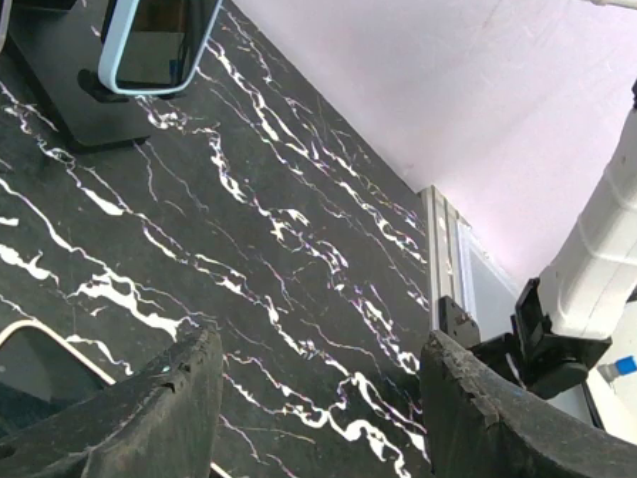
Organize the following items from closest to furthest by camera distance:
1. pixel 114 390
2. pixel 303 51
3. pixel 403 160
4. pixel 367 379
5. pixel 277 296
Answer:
pixel 114 390, pixel 277 296, pixel 367 379, pixel 303 51, pixel 403 160

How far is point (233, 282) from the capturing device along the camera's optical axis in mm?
424

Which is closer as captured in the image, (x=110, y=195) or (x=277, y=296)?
(x=110, y=195)

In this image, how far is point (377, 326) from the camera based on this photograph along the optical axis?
0.543 metres

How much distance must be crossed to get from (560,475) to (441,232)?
727 mm

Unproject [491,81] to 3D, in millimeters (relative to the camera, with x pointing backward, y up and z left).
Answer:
(-703, 178, -197)

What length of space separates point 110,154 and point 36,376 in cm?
16.6

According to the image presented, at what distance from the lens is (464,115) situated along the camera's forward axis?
2.420ft

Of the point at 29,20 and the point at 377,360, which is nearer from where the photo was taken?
the point at 29,20

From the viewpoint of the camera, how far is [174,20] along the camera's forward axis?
0.356 m

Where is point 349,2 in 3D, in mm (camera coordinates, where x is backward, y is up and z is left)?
(-653, 247, -32)

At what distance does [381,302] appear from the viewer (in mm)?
571

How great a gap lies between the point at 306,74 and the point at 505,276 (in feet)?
1.389

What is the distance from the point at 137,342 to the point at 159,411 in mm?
258

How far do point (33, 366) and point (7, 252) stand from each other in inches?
2.50

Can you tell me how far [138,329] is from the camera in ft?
1.124

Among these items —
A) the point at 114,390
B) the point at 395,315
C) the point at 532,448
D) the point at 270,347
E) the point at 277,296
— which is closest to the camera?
the point at 532,448

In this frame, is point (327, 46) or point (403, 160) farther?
point (403, 160)

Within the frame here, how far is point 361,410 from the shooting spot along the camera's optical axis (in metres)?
0.466

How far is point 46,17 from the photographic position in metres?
0.396

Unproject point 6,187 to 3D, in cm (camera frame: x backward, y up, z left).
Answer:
(-32.1, 2.7, 16.2)

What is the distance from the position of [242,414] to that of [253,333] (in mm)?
61

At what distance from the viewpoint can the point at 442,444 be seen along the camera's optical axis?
113 millimetres
